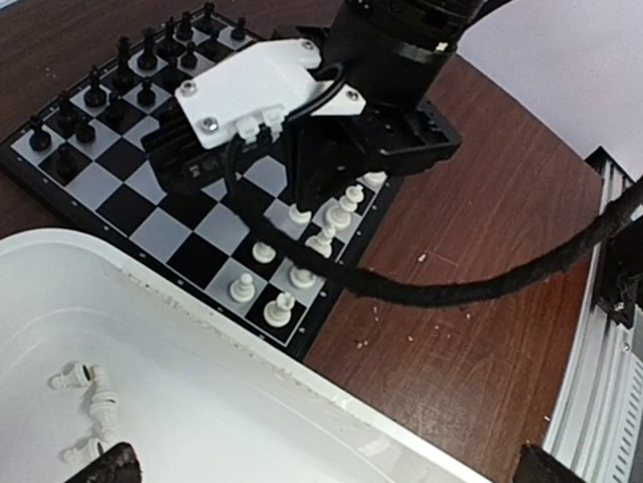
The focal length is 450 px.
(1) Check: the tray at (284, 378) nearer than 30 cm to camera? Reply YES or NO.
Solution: YES
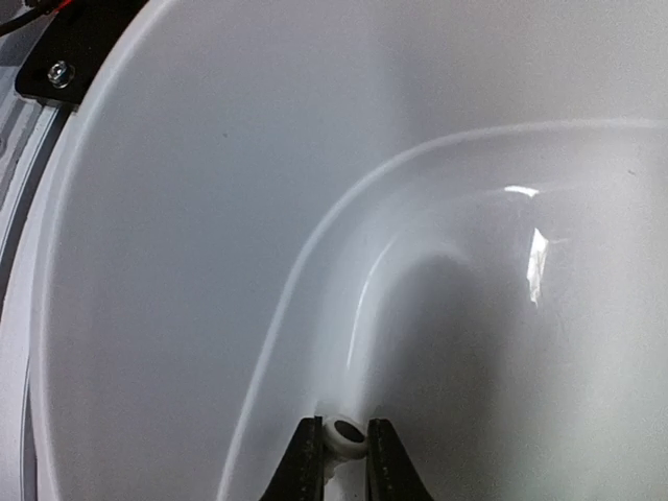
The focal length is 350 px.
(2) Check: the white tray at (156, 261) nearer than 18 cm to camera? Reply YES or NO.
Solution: YES
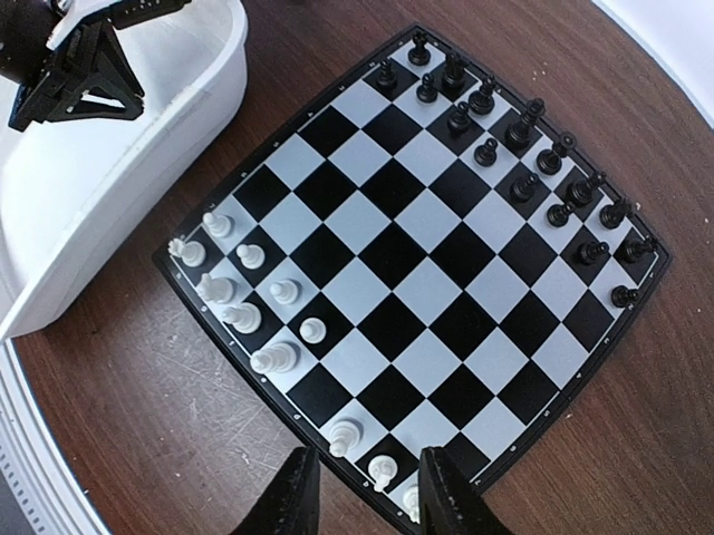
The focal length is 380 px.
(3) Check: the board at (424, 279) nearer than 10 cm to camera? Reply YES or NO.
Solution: NO
